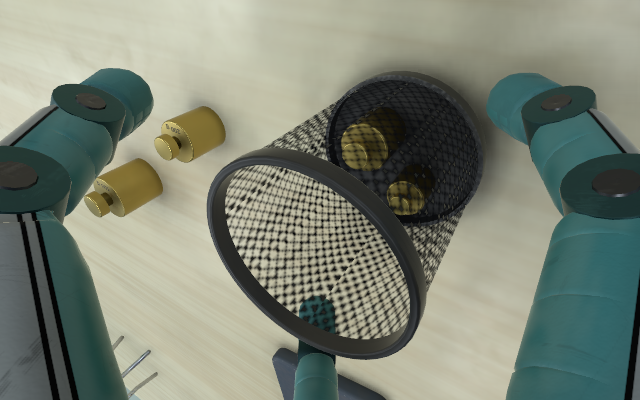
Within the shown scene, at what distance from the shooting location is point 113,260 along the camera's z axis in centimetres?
53.2

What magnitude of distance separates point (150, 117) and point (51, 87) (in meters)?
0.152

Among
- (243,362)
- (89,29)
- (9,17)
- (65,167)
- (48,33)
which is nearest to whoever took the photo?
(65,167)

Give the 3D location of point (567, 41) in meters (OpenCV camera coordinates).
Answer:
(0.090, -0.057, 0.128)

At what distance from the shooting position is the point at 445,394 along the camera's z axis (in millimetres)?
271

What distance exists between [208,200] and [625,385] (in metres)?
0.113

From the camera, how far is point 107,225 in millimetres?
470

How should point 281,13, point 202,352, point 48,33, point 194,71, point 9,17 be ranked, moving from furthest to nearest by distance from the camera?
point 202,352 > point 9,17 > point 48,33 > point 194,71 > point 281,13

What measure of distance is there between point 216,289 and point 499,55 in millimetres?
351

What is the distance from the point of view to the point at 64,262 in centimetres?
6.0

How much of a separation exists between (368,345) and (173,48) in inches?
8.69

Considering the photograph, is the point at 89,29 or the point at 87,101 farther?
the point at 89,29

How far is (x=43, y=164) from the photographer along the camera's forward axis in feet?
0.234

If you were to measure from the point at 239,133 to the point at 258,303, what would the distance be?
5.36 inches

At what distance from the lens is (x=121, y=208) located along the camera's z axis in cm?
31.2

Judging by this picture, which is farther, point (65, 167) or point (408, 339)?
point (408, 339)

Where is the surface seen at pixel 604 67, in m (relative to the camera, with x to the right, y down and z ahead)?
(0.102, -0.047, 0.126)

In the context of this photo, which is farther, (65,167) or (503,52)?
(503,52)

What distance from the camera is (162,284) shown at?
18.67 inches

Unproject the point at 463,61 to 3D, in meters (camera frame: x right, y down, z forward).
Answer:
(0.060, -0.058, 0.149)

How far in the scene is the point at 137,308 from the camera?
59.6cm

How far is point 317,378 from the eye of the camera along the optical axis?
145 millimetres

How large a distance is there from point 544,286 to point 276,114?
0.182 meters
